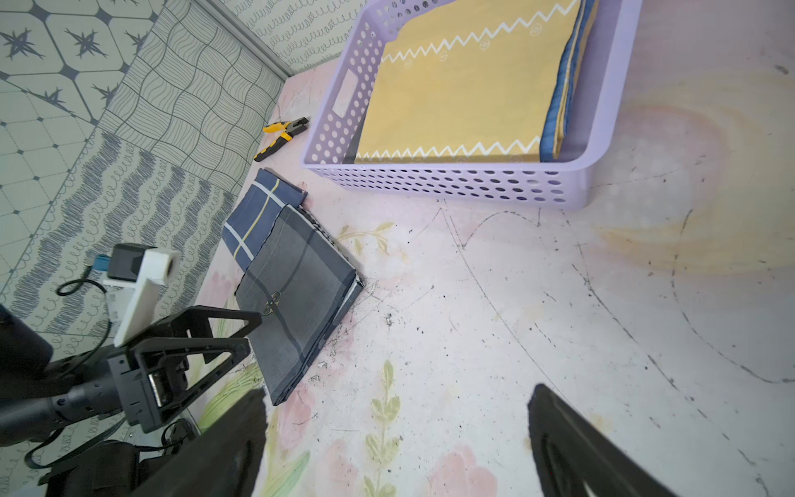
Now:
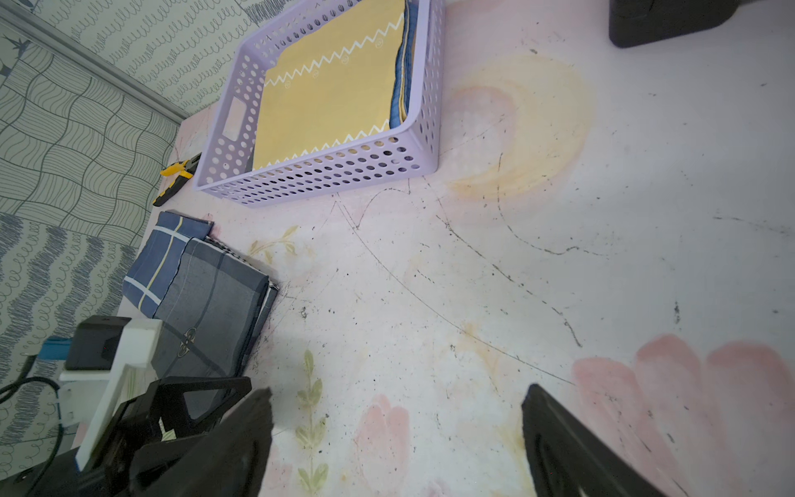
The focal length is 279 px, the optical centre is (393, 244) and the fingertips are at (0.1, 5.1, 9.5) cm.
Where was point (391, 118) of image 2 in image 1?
[543, 136]
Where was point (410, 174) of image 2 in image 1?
[546, 205]
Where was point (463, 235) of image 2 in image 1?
[608, 303]
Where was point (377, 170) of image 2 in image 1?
[507, 192]
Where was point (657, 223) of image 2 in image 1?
out of view
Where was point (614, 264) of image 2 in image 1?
out of view
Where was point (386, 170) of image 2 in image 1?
[519, 195]
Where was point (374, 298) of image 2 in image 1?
[473, 336]
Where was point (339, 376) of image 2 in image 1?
[419, 404]
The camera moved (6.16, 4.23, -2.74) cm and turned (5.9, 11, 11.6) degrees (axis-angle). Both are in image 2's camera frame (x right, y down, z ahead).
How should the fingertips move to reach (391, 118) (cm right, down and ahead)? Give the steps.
Match in image 1: (543, 136)
Lens distortion: small
Corrected for the turn = (543, 136) rotated by (-5.9, -11, -11.6) degrees = (457, 154)
Shift in x = 457 - 391 = 66 px
Pixels from centre = 457 - 393 = 64 px
Depth = (focal length * move right - pixels from centre * move ahead) / shift = (279 * 6.16 - 64 * (-2.74)) / 66 = (1718.64 - (-175.36)) / 66 = 1894 / 66 = 28.7 cm
Right of the camera: about -0.2 cm
Down from the camera: about -12.1 cm
Offset = (right, down, depth) - fingertips = (-0.2, -12.1, 28.7) - (0.1, 5.1, 9.5) = (-0.3, -17.2, 19.2) cm
If I closed now, would that point be between the fingertips? no
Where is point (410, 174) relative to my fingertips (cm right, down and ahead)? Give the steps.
Match in image 1: (546, 205)
Lens distortion: small
Corrected for the turn = (546, 205) rotated by (-5.9, -11, -11.6) degrees = (474, 214)
Shift in x = 474 - 410 = 64 px
Pixels from centre = 474 - 393 = 81 px
Depth = (focal length * move right - pixels from centre * move ahead) / shift = (279 * 6.16 - 81 * (-2.74)) / 64 = (1718.64 - (-221.94)) / 64 = 1940.58 / 64 = 30.3 cm
Right of the camera: about 1.8 cm
Down from the camera: about -7.1 cm
Offset = (right, down, depth) - fingertips = (1.8, -7.1, 30.3) - (0.1, 5.1, 9.5) = (1.7, -12.2, 20.8) cm
If I closed now, would that point be between the fingertips? no
